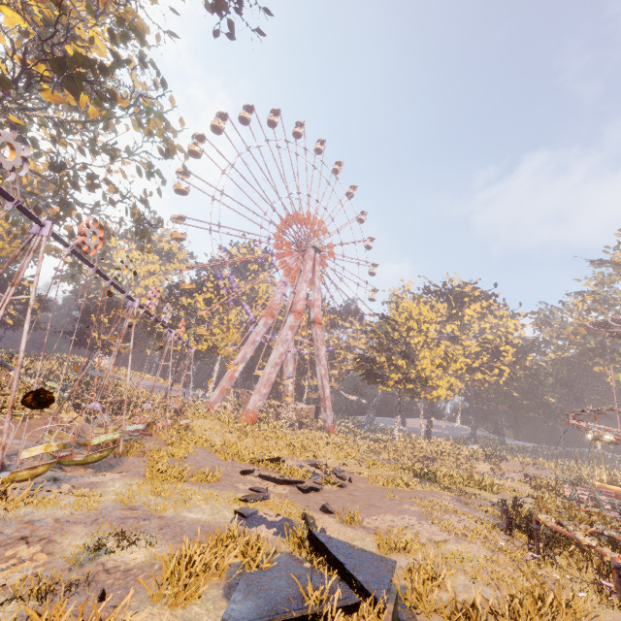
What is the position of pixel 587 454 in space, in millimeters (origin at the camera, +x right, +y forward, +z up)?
(57881, 64875, -30106)

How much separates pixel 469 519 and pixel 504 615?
6.61 meters

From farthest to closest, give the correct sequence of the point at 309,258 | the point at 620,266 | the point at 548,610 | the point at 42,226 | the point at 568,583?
the point at 620,266, the point at 309,258, the point at 42,226, the point at 568,583, the point at 548,610

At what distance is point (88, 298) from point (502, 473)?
8592 centimetres

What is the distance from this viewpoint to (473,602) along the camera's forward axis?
4.89 metres

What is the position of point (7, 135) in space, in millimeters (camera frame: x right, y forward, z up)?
(-6290, 6441, 3633)

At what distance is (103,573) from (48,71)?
19153 mm

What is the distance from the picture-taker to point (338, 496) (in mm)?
11938

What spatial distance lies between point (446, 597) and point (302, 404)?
43.3m

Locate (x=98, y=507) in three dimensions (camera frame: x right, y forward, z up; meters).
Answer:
(-4.75, 6.95, -4.42)

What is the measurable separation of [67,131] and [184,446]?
63.4 ft

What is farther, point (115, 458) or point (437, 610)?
point (115, 458)

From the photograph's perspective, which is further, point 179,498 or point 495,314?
point 495,314

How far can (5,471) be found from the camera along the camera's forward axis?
8.09 m

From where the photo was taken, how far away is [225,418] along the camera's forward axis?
27.9 meters

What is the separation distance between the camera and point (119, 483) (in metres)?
9.20

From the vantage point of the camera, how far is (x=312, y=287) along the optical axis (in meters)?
47.2

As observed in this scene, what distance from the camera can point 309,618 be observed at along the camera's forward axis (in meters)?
4.14

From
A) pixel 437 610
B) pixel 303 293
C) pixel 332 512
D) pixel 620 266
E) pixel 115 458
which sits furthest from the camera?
pixel 620 266

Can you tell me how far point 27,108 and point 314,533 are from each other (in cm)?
2142

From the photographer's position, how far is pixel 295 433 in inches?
1428

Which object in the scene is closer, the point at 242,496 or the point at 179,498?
the point at 179,498

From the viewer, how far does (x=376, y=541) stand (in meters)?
7.52
